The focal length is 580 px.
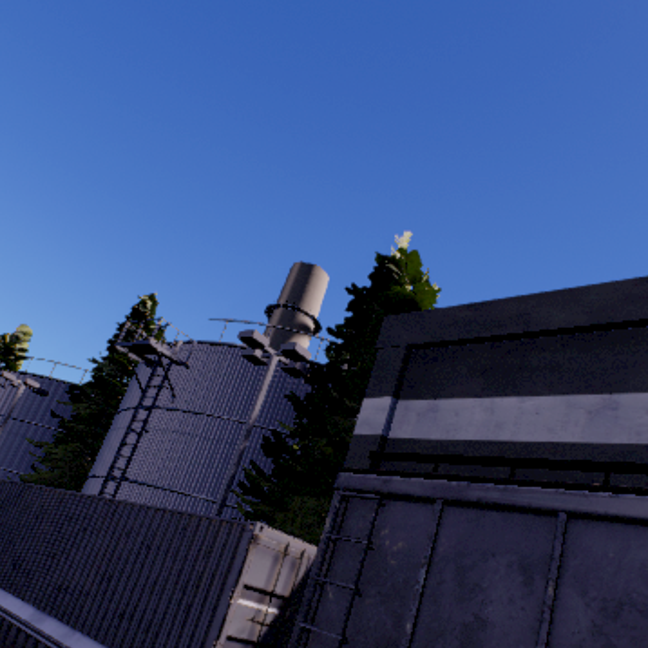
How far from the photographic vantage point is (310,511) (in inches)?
625

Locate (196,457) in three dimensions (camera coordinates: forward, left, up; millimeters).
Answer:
(21281, 4708, -5048)

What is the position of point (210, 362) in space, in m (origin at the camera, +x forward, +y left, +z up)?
(23.47, 4.47, -1.71)

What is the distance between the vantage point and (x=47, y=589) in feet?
36.7

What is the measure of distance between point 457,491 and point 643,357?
22.5ft

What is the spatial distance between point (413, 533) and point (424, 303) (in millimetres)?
14383

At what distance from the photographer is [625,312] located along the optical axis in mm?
11210

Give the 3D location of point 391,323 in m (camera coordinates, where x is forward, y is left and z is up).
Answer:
(15.54, -1.84, -0.07)

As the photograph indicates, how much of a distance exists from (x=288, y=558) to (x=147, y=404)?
55.8ft

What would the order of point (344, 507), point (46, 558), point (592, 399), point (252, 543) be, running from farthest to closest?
point (46, 558) → point (592, 399) → point (252, 543) → point (344, 507)

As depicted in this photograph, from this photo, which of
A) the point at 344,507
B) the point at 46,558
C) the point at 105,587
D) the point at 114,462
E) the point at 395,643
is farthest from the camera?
the point at 114,462

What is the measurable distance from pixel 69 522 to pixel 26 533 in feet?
6.55

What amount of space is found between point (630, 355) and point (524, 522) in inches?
278

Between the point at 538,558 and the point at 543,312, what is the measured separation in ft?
27.5

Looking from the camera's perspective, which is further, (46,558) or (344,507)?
(46,558)

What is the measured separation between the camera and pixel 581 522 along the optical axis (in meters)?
4.87

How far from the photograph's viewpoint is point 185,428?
2217cm

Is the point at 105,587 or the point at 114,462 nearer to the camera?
the point at 105,587

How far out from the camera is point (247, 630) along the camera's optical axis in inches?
306

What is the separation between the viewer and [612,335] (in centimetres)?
1139

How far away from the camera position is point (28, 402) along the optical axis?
36.9 m

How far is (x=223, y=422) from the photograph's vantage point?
21.8 metres

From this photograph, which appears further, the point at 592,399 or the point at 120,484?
the point at 120,484
